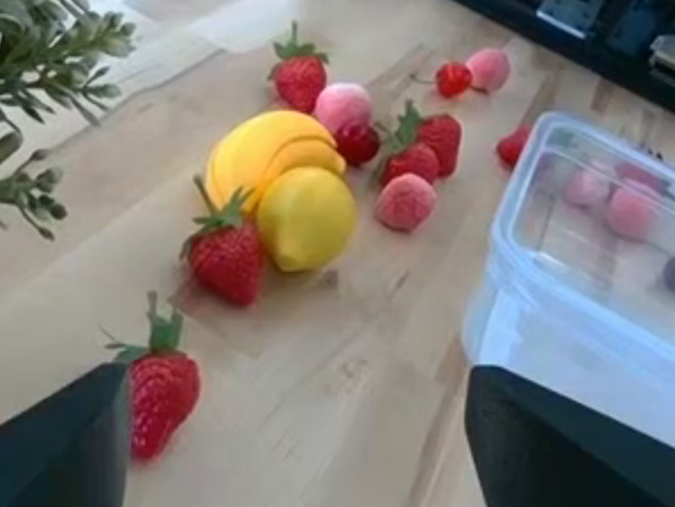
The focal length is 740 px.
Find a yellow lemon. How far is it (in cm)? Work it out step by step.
Pixel: (306, 207)
Opposite edges: (257, 219), (354, 219)
Apparent size = 354 - 257 = 97 px
Real size: about 4.2 cm
Depth = focal length * real size / apparent size = 740 * 4.2 / 97 = 32.0 cm
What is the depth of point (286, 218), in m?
0.309
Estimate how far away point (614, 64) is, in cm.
68.0
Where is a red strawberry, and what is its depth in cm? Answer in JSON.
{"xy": [150, 406], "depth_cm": 22.8}
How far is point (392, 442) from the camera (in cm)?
25.0
